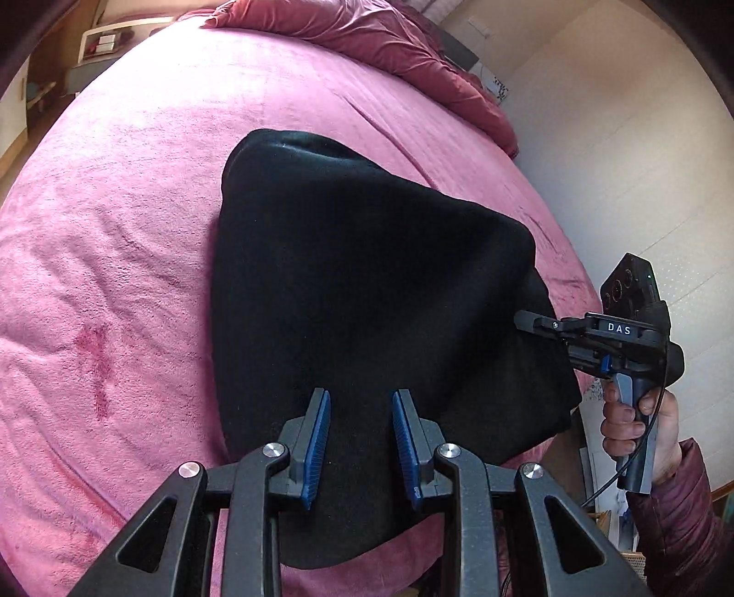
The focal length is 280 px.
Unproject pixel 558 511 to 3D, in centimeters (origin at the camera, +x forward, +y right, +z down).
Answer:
(4.8, 5.3, 5.1)

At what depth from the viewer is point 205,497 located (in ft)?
0.20

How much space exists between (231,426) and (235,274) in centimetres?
7.7

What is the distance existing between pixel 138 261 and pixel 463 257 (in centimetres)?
22.4

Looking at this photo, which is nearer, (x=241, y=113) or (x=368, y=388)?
(x=368, y=388)

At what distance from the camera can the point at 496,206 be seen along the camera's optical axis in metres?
0.51

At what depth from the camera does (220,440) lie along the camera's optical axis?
13.6 cm

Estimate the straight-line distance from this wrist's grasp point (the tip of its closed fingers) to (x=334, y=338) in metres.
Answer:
0.03

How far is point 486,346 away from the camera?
0.594 ft

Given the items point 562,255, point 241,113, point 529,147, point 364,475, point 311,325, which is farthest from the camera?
point 529,147

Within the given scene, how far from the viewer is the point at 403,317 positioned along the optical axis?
0.16 m

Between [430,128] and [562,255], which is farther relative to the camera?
[562,255]

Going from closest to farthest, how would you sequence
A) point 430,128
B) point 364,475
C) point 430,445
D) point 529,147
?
point 430,445
point 364,475
point 430,128
point 529,147

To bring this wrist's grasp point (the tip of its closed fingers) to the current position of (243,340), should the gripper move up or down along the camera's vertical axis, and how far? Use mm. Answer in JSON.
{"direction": "up", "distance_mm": 25}

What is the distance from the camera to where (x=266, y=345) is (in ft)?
0.43

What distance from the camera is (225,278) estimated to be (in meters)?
0.14

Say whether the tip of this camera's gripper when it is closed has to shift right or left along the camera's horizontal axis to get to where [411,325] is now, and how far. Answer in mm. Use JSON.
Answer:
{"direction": "right", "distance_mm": 30}

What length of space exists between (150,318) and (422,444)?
16.2 centimetres

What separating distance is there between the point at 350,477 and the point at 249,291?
0.10 metres

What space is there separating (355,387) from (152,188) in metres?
0.22

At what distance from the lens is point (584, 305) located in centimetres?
67.9

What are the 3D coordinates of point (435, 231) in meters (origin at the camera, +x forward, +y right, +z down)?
(0.175, 0.050, -0.059)

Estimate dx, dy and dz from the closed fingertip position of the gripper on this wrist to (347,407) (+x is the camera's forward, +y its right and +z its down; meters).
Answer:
(0.004, -0.006, 0.008)

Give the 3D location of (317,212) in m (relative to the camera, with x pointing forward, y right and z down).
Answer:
(0.151, -0.024, -0.062)

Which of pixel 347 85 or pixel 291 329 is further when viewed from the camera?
pixel 347 85

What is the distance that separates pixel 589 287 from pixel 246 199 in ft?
4.14

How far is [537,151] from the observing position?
1555 millimetres
